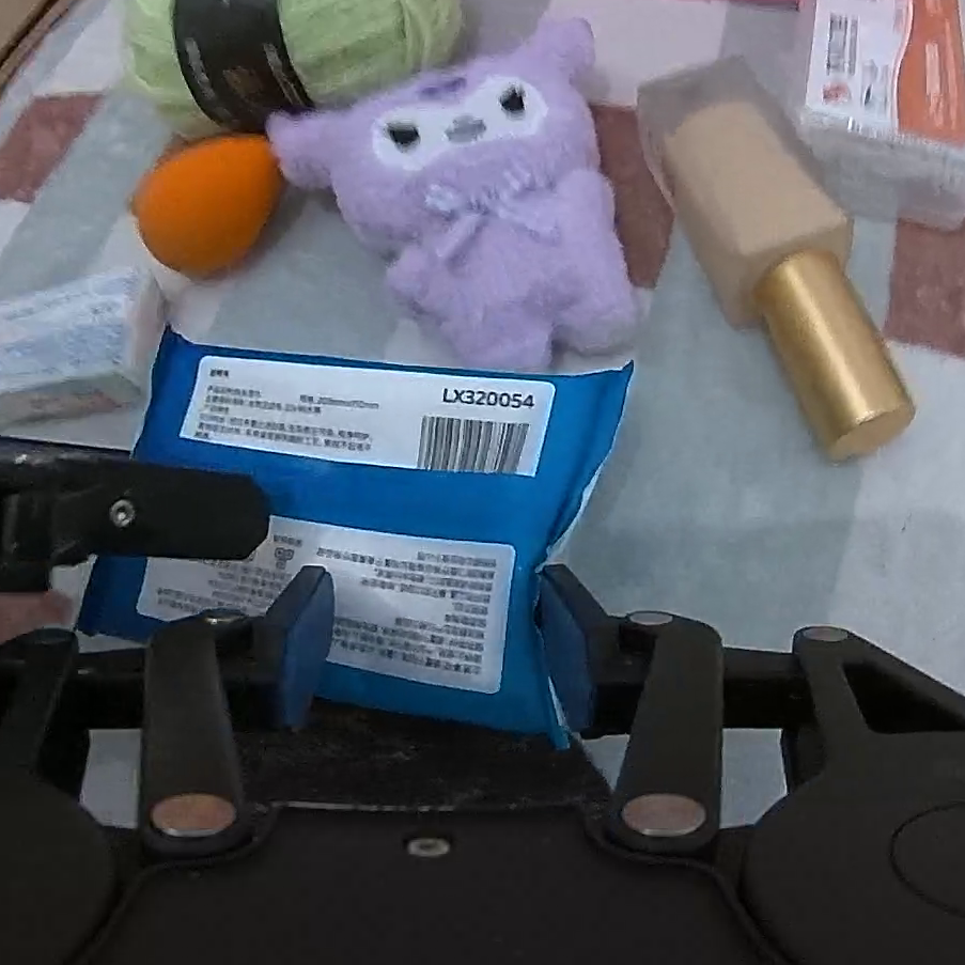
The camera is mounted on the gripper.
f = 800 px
1. Is the orange teardrop sponge more than 2 centimetres wide from edge to edge?
yep
2. If the orange teardrop sponge were picked up and set down at the small white printed carton @ (52, 351), which way would it have moved across the image: left or right?
left
3. Considering only horizontal position, should the gold cap @ (837, 357) be moved right or left to be centred in the frame?
left
